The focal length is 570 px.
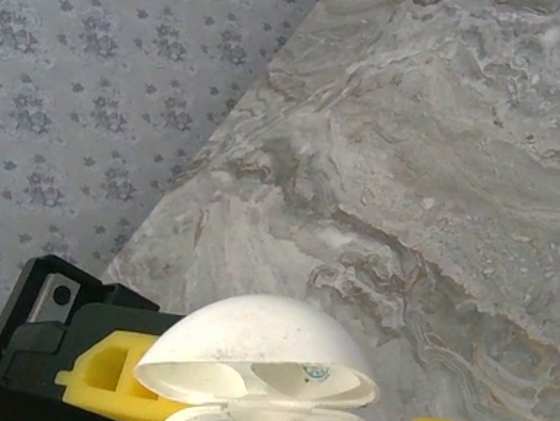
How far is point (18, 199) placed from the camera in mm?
658

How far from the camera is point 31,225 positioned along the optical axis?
67.2 centimetres

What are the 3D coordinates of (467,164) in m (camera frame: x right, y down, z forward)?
(0.141, -0.034, 0.422)

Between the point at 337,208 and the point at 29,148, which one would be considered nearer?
the point at 337,208

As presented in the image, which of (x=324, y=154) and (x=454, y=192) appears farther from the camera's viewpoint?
(x=324, y=154)

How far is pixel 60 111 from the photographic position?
661 mm

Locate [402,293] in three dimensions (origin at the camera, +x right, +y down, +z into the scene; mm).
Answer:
(85, 58, 388)

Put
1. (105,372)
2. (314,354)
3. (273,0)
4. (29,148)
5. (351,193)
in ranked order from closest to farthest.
1. (314,354)
2. (105,372)
3. (351,193)
4. (29,148)
5. (273,0)

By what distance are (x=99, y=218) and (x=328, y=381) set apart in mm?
658

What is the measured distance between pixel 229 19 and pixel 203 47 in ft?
0.169

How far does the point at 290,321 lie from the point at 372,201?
1.214ft

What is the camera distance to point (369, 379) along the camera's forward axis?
3.83 inches

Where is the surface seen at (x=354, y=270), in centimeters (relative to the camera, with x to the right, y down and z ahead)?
(5.7, 4.6, 42.8)

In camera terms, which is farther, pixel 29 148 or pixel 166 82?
pixel 166 82

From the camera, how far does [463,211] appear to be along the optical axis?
39.7 cm

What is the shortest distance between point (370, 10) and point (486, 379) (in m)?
0.472

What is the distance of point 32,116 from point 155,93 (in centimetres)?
14.7

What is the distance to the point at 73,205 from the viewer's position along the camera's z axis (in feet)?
2.274

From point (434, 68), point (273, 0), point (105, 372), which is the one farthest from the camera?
point (273, 0)

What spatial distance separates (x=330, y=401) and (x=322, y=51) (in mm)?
605

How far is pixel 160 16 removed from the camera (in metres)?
0.699

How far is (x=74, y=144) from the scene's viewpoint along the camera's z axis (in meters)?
0.678

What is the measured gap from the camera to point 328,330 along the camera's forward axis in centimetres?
10.1
